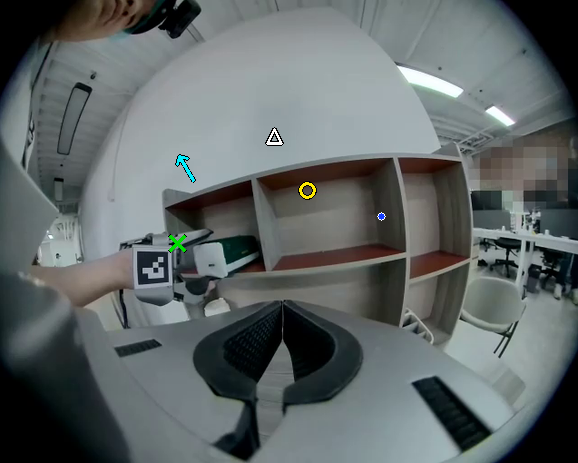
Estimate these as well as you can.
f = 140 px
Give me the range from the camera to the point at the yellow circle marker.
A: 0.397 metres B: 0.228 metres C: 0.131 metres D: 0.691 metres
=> A
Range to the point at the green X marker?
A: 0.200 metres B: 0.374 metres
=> A
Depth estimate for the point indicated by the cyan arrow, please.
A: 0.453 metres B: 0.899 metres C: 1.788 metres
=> A
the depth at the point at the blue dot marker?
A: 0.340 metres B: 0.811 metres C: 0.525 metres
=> A
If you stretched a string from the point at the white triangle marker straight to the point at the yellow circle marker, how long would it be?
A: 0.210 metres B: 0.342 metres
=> A
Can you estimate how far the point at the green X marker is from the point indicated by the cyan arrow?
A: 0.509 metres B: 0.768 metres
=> A
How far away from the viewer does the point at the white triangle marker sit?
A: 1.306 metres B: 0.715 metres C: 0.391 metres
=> C
